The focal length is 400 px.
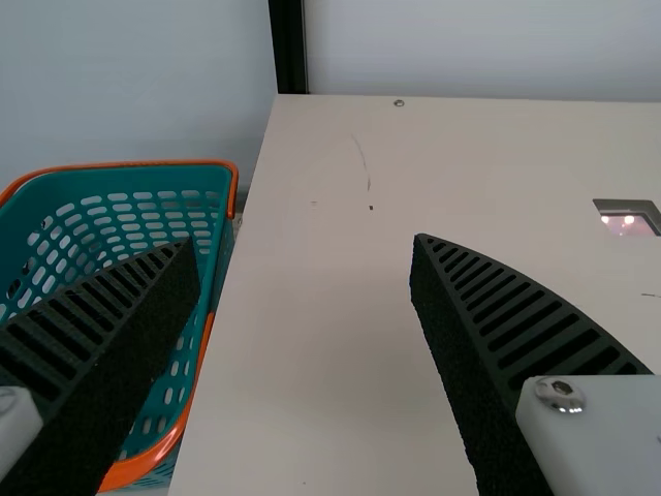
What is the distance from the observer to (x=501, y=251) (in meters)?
0.370

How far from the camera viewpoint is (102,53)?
574mm

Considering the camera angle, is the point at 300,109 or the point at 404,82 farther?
the point at 404,82

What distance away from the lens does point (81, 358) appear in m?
0.082

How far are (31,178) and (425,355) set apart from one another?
515 millimetres

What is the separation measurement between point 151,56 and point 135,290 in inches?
23.10

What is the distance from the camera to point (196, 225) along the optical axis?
0.609 metres

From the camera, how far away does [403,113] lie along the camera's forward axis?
0.521m

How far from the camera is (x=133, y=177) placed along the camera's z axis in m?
0.549

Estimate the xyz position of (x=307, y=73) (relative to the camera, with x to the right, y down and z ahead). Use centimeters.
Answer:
(-3.3, -23.8, 57.2)

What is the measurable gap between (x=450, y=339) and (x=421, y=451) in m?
0.199

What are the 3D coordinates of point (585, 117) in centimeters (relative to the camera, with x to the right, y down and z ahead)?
(32.8, -16.0, 51.5)

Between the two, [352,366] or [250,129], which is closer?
[352,366]

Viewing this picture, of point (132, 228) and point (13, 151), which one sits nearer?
point (132, 228)

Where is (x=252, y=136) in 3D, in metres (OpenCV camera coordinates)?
(-0.130, -0.173, 0.668)

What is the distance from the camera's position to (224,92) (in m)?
0.611

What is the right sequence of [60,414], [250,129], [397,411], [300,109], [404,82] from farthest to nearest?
[250,129], [404,82], [300,109], [397,411], [60,414]

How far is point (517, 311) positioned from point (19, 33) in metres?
0.735

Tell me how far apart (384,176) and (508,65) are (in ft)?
0.931

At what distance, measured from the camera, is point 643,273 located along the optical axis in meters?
0.354

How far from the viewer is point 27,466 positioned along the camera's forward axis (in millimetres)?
63

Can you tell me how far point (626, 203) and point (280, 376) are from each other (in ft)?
1.268

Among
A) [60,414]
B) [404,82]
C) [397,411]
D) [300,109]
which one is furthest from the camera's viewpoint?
[404,82]
